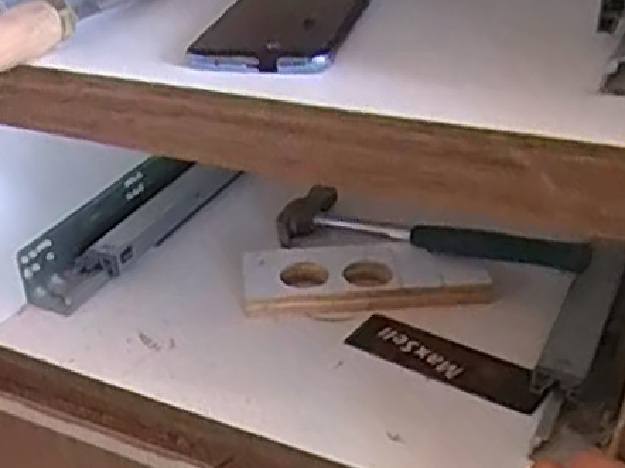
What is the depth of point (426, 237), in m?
0.605
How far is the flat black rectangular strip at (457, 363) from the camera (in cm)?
55.1
